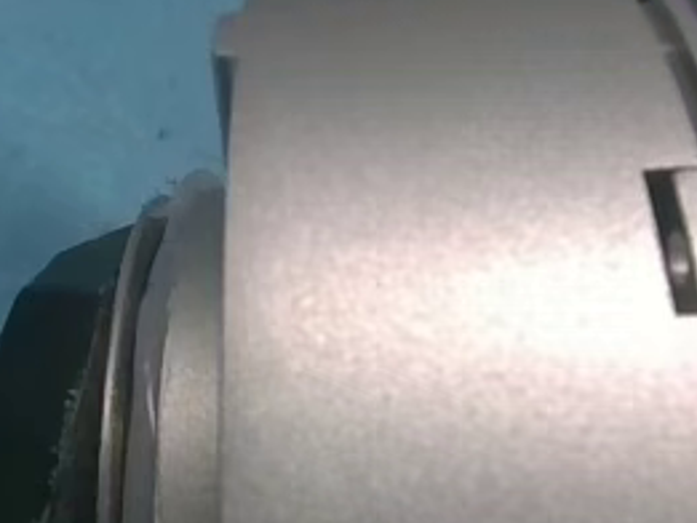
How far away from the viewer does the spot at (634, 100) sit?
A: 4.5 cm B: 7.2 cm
B

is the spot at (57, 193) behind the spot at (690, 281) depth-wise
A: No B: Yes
B

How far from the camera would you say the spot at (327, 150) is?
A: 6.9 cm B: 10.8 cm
A

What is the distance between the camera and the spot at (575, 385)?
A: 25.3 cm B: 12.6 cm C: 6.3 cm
C

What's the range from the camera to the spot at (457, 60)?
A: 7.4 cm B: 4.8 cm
A

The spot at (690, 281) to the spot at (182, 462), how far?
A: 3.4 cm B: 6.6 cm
A

